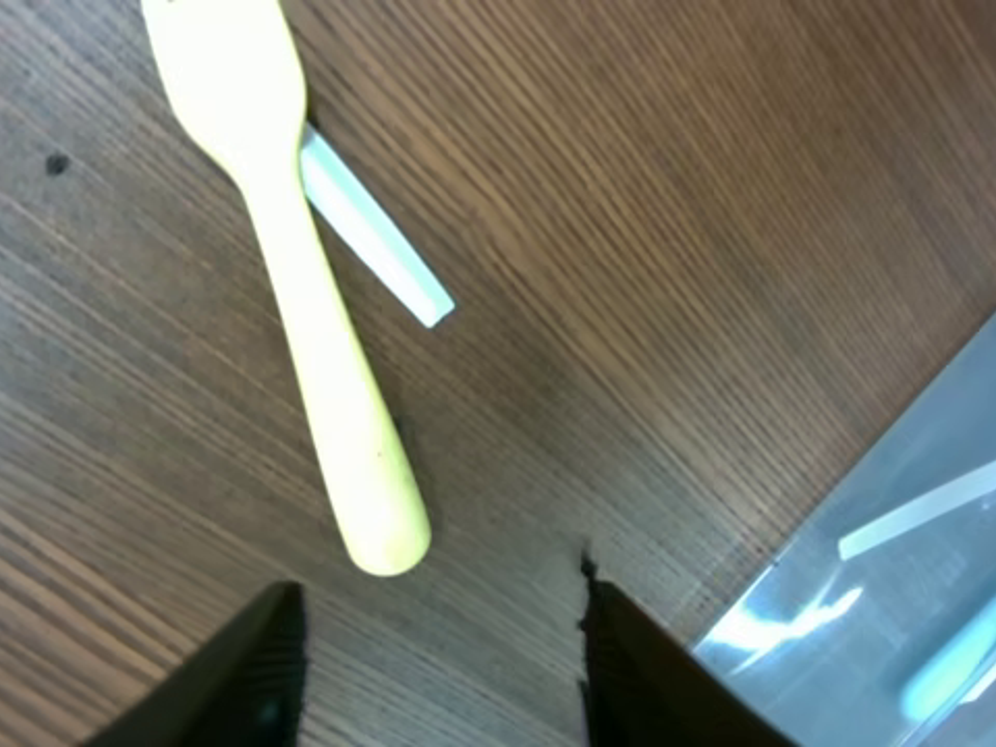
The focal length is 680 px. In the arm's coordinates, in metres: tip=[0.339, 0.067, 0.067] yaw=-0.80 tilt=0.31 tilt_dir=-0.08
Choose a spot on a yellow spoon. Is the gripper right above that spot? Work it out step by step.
Yellow spoon: pixel (225, 52)
Going straight down, the gripper lands at: (378, 440)
Offset right in the image ≈ -0.029 m
Offset up in the image ≈ 0.085 m
Image right, in the arm's axes = (cos(yaw), sin(yaw)) = (cos(-0.80), sin(-0.80)) = (0.697, -0.717)
Image up, in the arm's axes = (-sin(yaw), cos(yaw)) = (0.717, 0.697)
Move = offset right * image right + offset up * image up = -0.029 * (0.697, -0.717) + 0.085 * (0.717, 0.697) = (0.041, 0.080) m
Goal = tip + move = (0.339, 0.067) + (0.041, 0.080) = (0.380, 0.147) m
Length of the move = sqrt(0.041^2 + 0.080^2) = 0.090 m
Lined up (within 0.02 m)? 0.090 >= 0.02, so no
